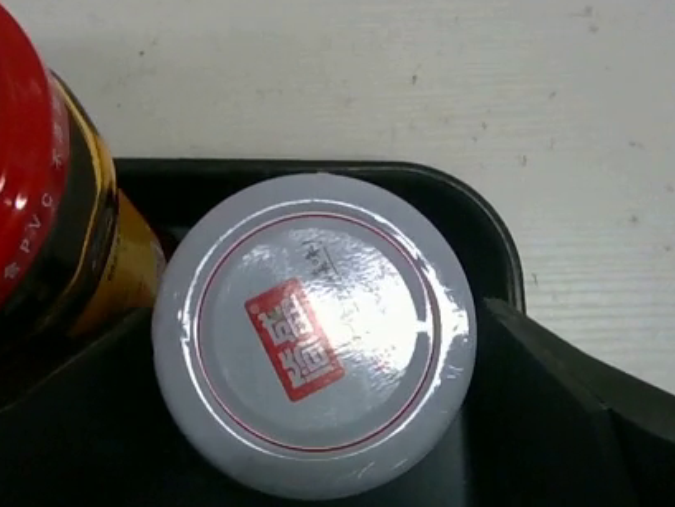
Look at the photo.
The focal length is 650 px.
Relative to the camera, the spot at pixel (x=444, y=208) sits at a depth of 210 millimeters.
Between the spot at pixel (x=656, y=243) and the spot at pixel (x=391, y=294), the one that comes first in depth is the spot at pixel (x=391, y=294).
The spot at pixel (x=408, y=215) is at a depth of 126 millimeters.
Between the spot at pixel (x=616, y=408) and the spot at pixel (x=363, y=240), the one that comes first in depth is the spot at pixel (x=616, y=408).
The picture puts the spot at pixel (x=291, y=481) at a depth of 114 millimeters.
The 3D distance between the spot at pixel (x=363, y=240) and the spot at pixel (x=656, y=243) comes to 149 millimeters.
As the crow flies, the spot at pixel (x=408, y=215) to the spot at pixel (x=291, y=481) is 53 millimeters.
